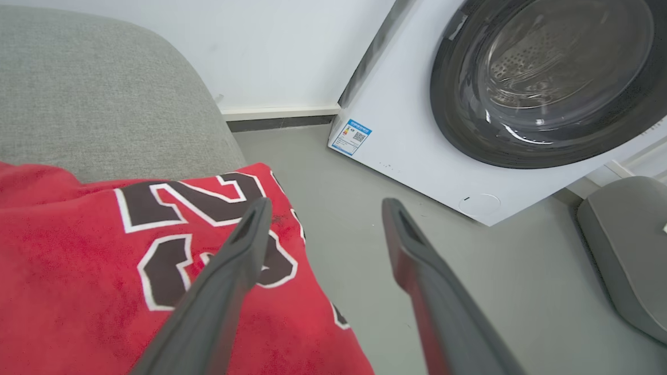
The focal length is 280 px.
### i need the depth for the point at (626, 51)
50.0 cm

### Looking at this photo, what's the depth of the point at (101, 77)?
20.6 cm

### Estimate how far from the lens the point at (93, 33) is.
23.2 cm

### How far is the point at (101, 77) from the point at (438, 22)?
57.8 cm

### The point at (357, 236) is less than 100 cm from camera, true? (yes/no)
yes

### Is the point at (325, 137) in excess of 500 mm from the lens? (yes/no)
yes

